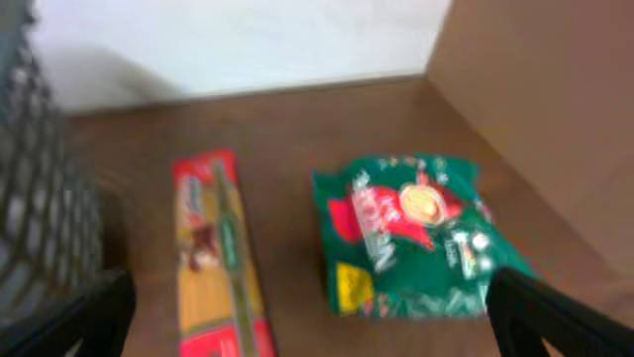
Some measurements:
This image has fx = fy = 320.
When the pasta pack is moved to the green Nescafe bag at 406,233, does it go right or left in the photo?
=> right
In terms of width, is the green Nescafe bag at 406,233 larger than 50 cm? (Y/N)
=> N
